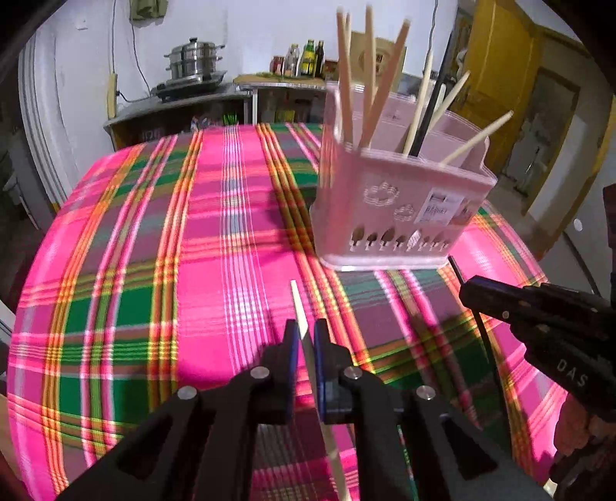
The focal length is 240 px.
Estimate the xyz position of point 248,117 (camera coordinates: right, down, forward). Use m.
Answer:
(-0.248, -0.649, 0.878)

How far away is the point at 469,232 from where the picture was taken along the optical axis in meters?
0.268

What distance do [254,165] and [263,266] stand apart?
7.16 inches

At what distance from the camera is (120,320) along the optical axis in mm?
148

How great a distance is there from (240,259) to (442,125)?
246mm

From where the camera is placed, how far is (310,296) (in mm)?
185

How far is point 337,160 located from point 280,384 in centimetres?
13.3

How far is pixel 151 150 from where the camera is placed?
0.343 meters

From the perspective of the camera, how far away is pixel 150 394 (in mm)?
119

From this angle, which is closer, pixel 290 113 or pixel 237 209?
pixel 237 209

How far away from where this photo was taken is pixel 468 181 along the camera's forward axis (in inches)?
5.52

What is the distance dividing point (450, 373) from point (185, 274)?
0.235m

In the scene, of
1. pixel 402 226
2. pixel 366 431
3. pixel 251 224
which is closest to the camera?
pixel 366 431

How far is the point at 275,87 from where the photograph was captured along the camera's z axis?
0.790 m

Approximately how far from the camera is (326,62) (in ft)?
3.233

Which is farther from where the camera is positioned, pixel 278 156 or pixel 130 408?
pixel 278 156

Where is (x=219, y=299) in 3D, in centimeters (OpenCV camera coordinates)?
(-6.6, 2.7, 17.4)

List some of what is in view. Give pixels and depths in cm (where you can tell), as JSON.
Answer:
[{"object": "pink basket", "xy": [389, 216], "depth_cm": 16.8}, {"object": "pale wooden chopstick", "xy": [298, 305]}, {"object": "plaid-covered worktop", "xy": [216, 231], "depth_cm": 22.0}]
